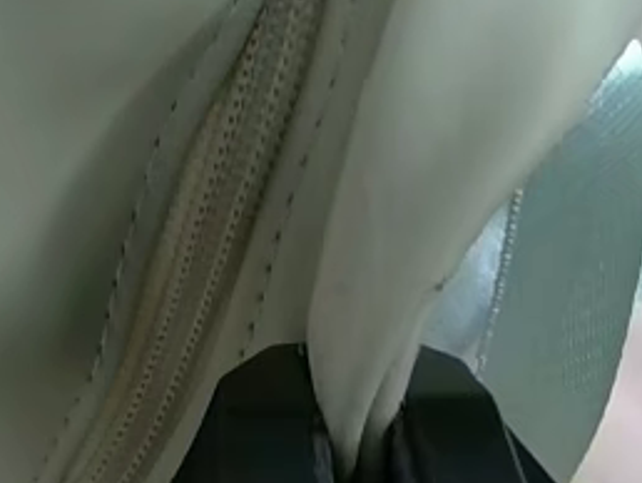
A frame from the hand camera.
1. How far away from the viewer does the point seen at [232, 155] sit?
0.097 m
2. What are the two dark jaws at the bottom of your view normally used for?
Gripping and holding things
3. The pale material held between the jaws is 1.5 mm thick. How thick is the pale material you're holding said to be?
1.5 mm
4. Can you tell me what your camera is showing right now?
A close-up of pale, smooth material with lines of dark stitching, a fold of it held between two dark gripper jaws, and a grey-green surface on the right.
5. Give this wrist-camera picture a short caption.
Gripper pinching pale stitched material
